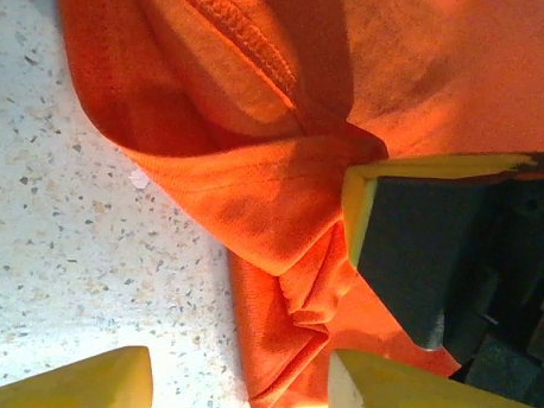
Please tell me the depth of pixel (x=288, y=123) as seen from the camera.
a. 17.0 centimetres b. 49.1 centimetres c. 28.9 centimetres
a. 17.0 centimetres
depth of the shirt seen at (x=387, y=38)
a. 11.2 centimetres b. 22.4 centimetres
b. 22.4 centimetres
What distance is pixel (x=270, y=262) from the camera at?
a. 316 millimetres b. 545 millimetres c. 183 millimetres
c. 183 millimetres
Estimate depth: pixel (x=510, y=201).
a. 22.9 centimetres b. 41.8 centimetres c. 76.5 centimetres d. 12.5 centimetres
d. 12.5 centimetres
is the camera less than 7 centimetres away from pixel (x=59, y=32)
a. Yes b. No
b. No
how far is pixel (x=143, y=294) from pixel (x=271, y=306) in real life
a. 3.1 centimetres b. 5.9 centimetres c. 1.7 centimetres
b. 5.9 centimetres
